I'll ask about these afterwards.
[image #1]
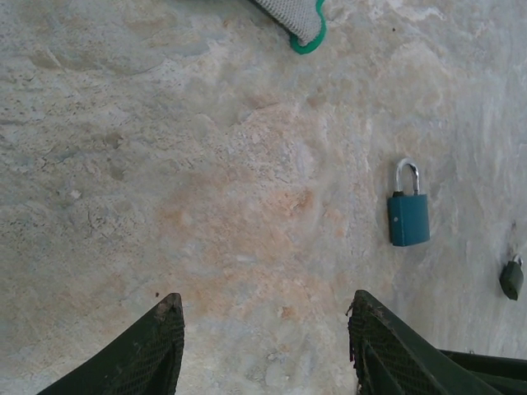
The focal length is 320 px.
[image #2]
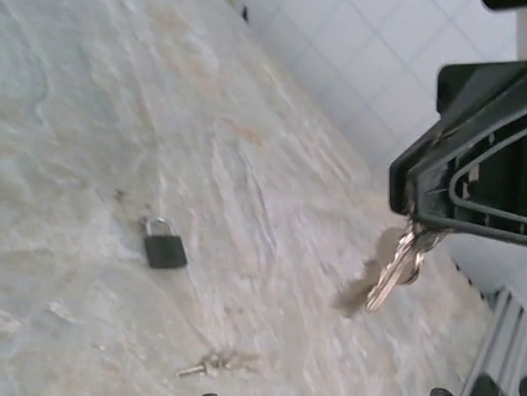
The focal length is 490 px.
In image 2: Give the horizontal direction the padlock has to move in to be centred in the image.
Right
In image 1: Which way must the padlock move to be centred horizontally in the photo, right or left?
Left
